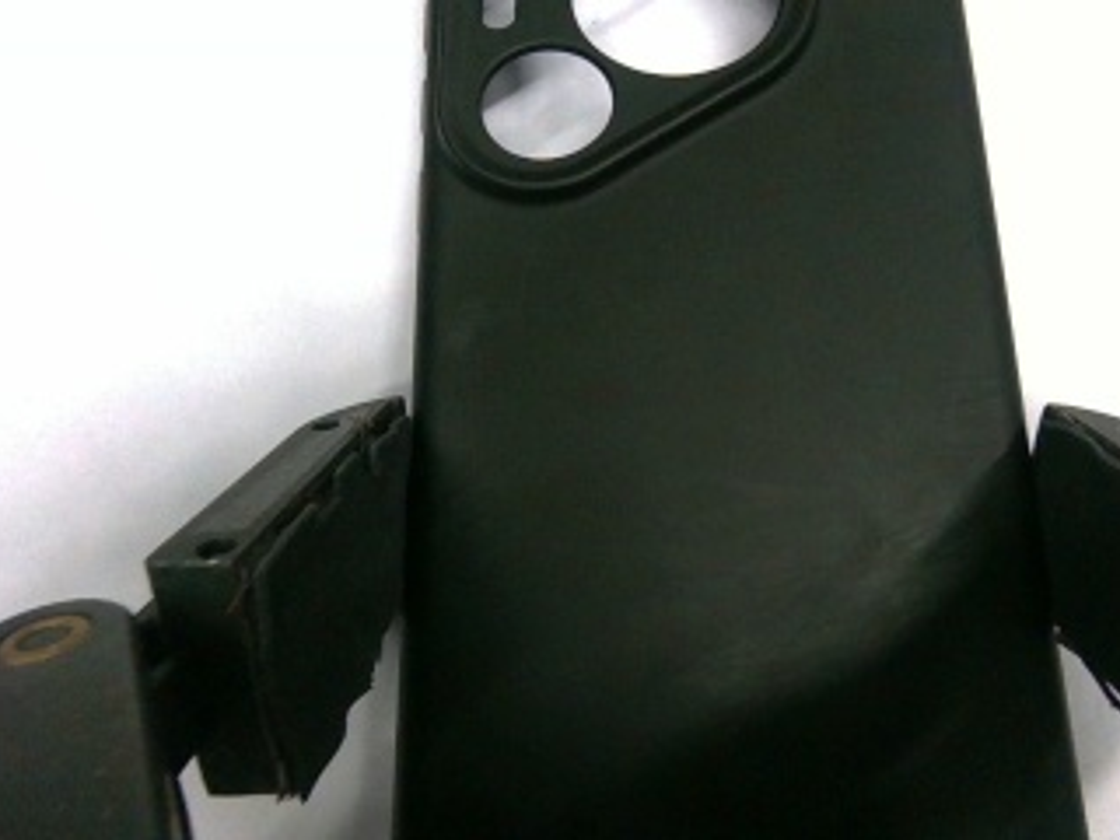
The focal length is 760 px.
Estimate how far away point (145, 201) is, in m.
0.109
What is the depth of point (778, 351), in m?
0.091
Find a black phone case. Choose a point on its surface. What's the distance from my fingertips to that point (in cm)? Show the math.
Where the fingertips would meet: pixel (712, 471), depth ≈ 11.4 cm
Black phone case: pixel (733, 645), depth ≈ 8.4 cm
Forward = object depth - fingertip depth = 8.4 - 11.4 = -3.0 cm
Right of the fingertips ≈ 0.0 cm
Down from the fingertips ≈ 1.7 cm
Total distance = √(forward² + right² + down²) = √((-3.0)² + 0.0² + 1.7²) = 3.4 cm
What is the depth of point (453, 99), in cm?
10.3
